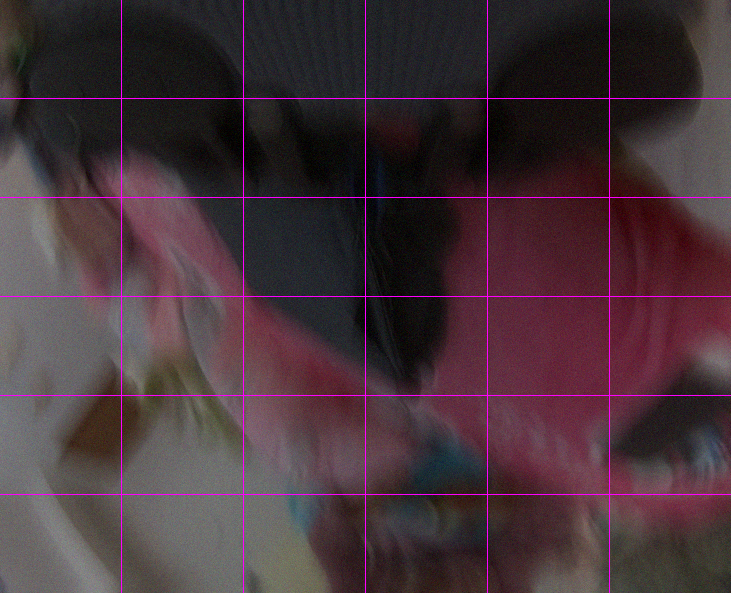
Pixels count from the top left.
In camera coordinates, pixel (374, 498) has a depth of 52 centimeters.
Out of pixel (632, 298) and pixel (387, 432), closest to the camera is pixel (632, 298).
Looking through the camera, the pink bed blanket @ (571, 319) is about 18 centimeters away.
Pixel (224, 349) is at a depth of 70 centimeters.
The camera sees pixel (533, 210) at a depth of 17 centimeters.
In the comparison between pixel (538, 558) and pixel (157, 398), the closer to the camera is pixel (538, 558).
